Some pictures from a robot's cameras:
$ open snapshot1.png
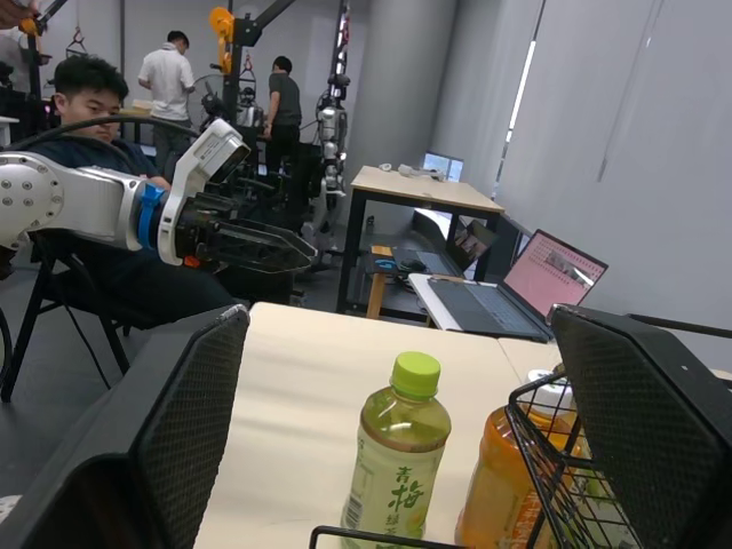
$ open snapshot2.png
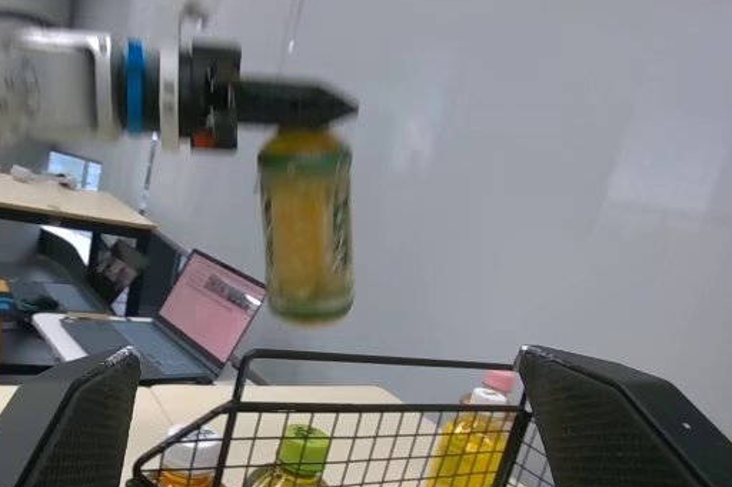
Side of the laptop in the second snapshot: left.
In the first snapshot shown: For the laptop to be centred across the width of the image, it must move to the left.
